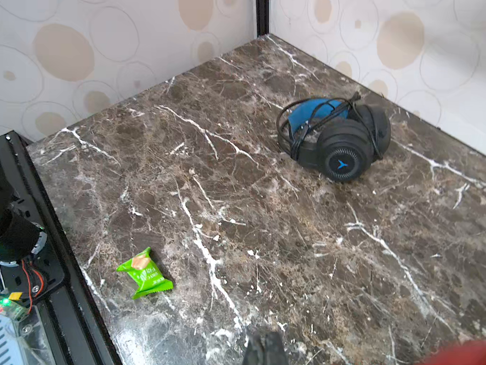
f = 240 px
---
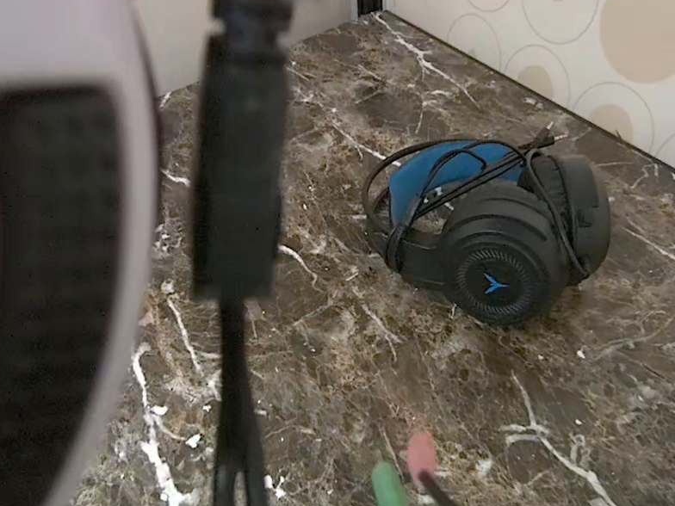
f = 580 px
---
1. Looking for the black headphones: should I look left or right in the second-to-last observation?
Right
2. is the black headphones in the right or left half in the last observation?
Right
